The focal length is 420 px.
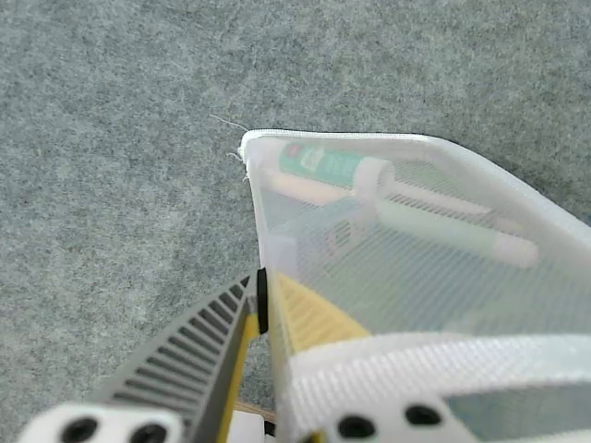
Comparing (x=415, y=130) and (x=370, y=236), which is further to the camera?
(x=415, y=130)

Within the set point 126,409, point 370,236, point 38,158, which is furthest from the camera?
point 38,158

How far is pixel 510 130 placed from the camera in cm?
27.0

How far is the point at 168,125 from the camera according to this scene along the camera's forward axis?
0.806ft

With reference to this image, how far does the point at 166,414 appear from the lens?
7.0 cm

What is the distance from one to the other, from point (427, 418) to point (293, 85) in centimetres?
21.3

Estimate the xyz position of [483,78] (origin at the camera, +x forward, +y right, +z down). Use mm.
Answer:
(265, 124, -86)

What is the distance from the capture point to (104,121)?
0.242m

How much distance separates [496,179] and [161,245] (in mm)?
207

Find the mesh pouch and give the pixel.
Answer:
(398, 268)

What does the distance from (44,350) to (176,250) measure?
0.317 ft

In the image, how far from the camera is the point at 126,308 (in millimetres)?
250

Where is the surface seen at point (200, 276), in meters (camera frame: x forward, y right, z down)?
(0.253, -0.051, 0.037)

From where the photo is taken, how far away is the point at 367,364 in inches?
3.25

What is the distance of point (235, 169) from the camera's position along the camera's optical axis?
25.2 cm

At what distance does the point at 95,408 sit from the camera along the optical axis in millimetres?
71

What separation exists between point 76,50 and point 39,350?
0.175 m

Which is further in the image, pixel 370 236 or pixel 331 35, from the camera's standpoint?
pixel 331 35
